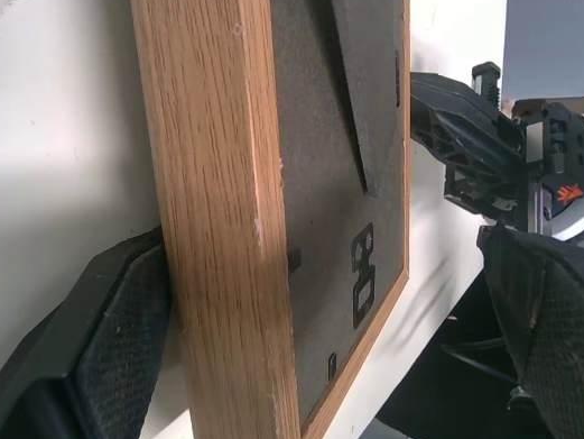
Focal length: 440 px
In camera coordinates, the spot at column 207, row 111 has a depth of 7.1 centimeters.
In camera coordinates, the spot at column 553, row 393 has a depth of 7.4 centimeters.
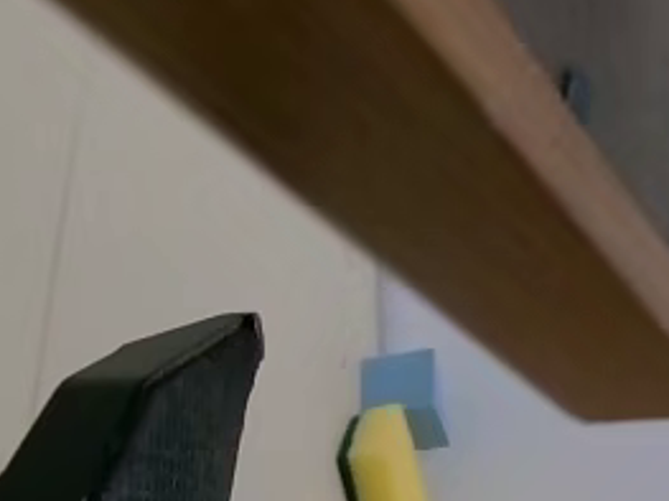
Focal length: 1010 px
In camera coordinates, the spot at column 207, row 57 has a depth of 7.5 centimeters.
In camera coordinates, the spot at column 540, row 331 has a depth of 10.6 centimeters.
